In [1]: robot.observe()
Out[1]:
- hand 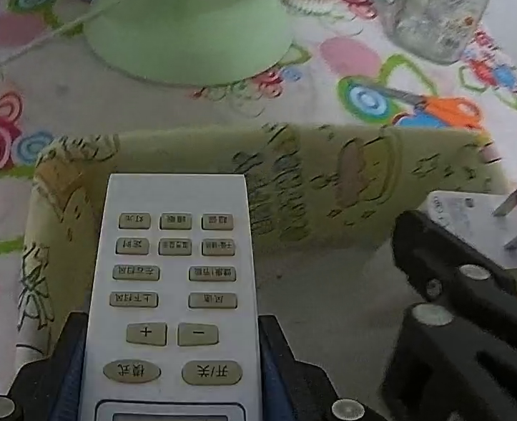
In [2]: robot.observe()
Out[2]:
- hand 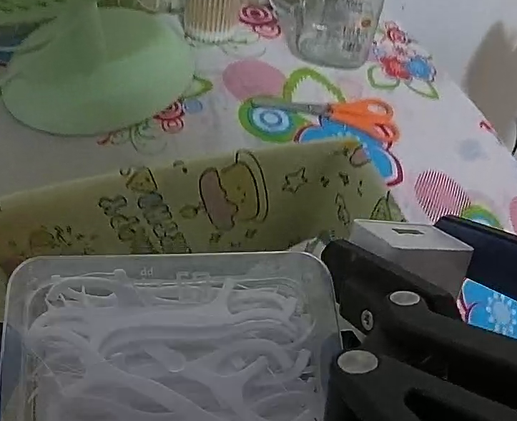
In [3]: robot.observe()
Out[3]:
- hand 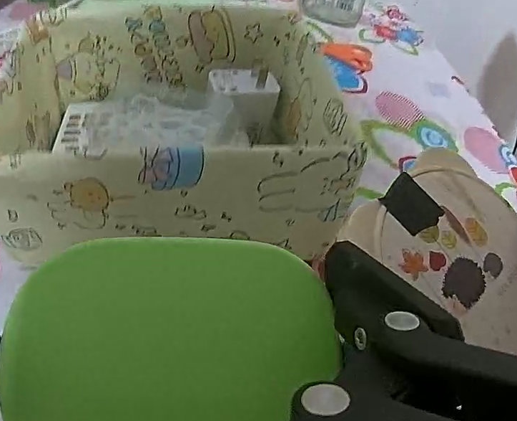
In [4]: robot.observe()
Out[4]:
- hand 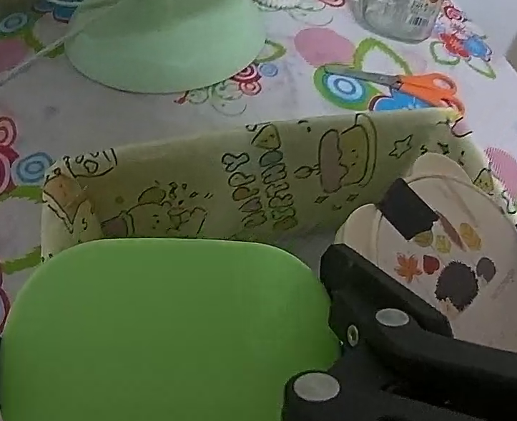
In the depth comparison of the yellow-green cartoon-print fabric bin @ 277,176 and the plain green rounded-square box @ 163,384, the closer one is the plain green rounded-square box.
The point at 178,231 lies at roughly 8.4 inches from the camera.
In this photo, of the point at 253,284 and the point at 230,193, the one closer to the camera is the point at 253,284.
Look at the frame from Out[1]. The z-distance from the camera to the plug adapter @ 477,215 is 5.3 inches.
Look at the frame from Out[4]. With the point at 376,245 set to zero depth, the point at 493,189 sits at 2.1 inches.
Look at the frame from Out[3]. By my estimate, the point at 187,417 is 3.9 inches from the camera.
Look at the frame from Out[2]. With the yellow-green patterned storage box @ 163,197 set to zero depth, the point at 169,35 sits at 7.4 inches.
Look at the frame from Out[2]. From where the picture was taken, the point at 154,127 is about 13.2 inches away.
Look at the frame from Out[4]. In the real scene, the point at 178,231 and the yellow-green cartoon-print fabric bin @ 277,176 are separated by 2.2 inches, point to point.
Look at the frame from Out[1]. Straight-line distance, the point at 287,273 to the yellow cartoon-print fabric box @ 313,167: 2.9 inches.
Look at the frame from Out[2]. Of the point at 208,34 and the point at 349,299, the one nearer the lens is the point at 349,299.
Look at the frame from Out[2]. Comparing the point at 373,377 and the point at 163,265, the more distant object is the point at 163,265.
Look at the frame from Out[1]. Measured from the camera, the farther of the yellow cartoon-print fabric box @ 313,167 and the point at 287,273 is the point at 287,273.
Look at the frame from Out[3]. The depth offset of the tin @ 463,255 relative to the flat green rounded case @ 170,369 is 1.3 inches.
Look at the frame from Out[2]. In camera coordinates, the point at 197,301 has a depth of 4.7 inches.
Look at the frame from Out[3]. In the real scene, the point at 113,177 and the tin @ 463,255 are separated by 5.8 inches, point to point.
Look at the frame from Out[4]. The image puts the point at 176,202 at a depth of 7.7 inches.
